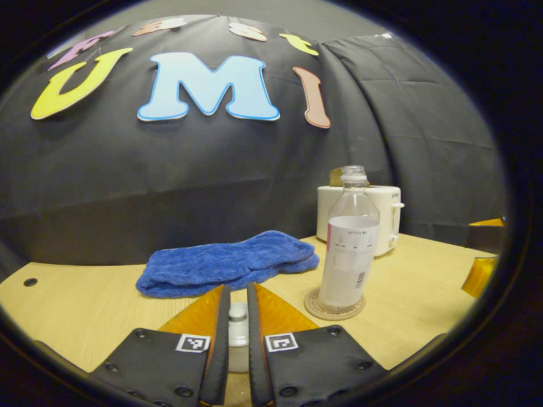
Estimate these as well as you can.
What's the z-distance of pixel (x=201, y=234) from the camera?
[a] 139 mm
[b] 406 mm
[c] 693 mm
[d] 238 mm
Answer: b
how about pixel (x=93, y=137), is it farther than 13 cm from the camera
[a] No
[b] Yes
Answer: b
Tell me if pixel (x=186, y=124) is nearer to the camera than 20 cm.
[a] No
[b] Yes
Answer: a
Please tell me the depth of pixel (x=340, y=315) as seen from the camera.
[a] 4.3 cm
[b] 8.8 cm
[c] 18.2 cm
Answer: c
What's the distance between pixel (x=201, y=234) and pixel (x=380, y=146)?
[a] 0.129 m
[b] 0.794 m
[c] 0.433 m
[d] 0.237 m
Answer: b
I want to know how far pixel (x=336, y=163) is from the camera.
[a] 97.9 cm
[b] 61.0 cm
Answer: b
